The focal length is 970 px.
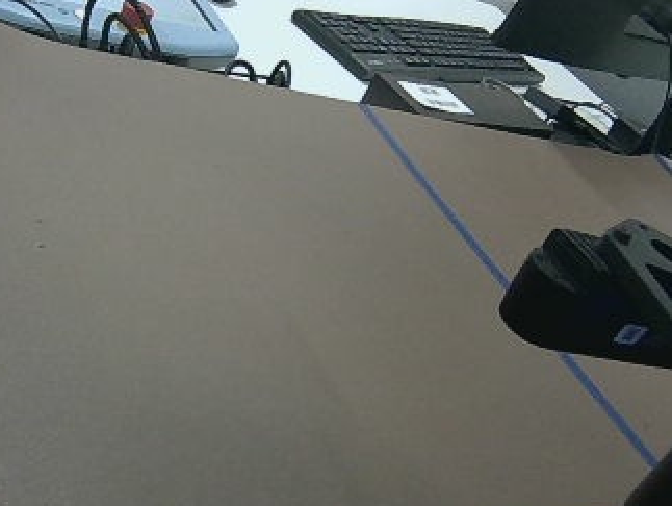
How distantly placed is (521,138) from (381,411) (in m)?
0.481

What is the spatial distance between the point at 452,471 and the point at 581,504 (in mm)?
76

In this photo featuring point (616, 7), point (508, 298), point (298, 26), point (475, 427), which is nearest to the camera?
point (508, 298)

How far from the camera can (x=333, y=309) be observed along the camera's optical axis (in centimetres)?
53.1

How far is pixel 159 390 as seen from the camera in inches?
16.42

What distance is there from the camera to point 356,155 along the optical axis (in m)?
0.705

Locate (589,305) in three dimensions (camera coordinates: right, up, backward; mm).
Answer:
(73, -15, -285)

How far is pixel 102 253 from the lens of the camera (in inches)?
18.65

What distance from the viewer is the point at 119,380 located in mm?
411

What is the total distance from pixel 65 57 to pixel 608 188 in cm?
51.5

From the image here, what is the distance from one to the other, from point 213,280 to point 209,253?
22mm

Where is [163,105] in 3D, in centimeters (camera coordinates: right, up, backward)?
(-11.3, 9.7, -62.7)

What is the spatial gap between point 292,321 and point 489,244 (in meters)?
0.233

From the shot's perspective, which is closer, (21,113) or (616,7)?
(21,113)

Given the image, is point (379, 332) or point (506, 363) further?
point (506, 363)

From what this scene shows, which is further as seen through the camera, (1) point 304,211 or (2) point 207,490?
(1) point 304,211

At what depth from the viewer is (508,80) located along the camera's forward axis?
1.380m

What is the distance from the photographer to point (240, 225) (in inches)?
21.79

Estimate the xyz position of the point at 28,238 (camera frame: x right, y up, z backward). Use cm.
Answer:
(-14.8, 0.7, -45.5)

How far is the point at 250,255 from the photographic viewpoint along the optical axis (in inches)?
21.06

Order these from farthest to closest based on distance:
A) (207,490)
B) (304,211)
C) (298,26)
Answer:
(298,26) > (304,211) > (207,490)

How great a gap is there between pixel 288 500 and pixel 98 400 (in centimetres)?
8.9

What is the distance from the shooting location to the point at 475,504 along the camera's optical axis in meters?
0.459
